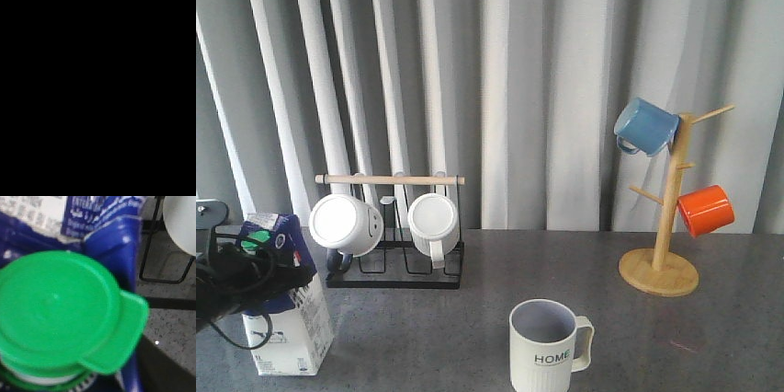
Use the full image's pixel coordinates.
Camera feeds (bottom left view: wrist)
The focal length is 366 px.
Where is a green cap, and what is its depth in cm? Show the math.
Position in the image: (56, 309)
Endpoints: (41, 252), (85, 378)
Size in pixels = √((85 − 41)² + (378 − 252)²) = 133 px
True size ≈ 2.9 cm
Distance = focal length × true size / size in pixels = 366 × 2.9 / 133 = 8.0 cm
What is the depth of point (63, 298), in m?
0.077
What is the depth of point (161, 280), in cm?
37.6
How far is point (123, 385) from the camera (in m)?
0.081
